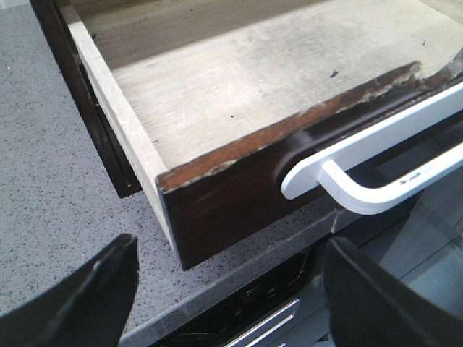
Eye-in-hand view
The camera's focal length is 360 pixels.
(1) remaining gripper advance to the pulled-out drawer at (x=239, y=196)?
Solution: About 4.6 cm.
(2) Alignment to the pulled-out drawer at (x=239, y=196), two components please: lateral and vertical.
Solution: Right: 0.4 cm and up: 0.0 cm.
